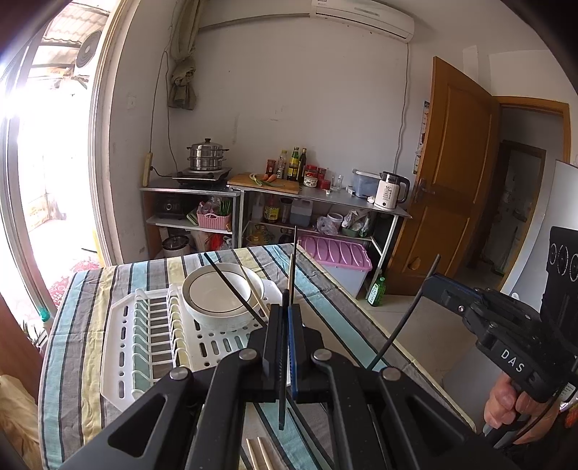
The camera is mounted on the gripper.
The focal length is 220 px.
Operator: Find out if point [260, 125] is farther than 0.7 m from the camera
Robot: yes
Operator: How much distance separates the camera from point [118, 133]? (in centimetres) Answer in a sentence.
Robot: From the lens, point [118, 133] is about 86.9 cm away.
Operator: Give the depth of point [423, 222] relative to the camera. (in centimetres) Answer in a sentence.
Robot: The estimated depth of point [423, 222] from the camera is 140.6 cm.
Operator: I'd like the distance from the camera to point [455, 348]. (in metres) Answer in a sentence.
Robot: The estimated depth of point [455, 348] from the camera is 1.229 m.
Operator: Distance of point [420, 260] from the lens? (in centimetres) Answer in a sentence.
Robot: Along the camera's viewing axis, point [420, 260] is 157.0 cm out.
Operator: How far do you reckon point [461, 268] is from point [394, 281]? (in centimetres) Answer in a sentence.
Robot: Measured point to point, point [461, 268] and point [394, 281] are 156.0 cm apart.
